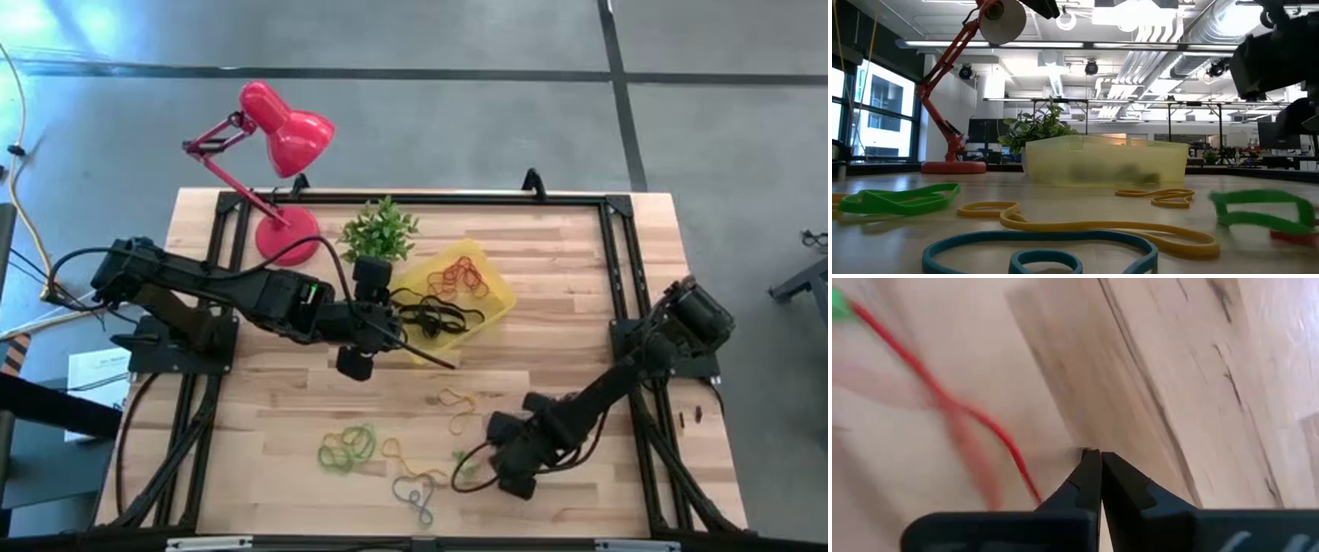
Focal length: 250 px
[INFO] the spot at (1235, 438) depth from viewpoint (centimeters): 12
[INFO] camera depth of the spot at (960, 502) (centimeters): 12
[INFO] depth at the spot at (1201, 293) (centimeters): 10
[INFO] distance between the spot at (974, 302) and the spot at (1002, 405) (centimeters): 4
[INFO] depth at the spot at (1082, 449) (centimeters): 11
[INFO] distance from the spot at (960, 502) to the spot at (1235, 438) (centimeters): 13
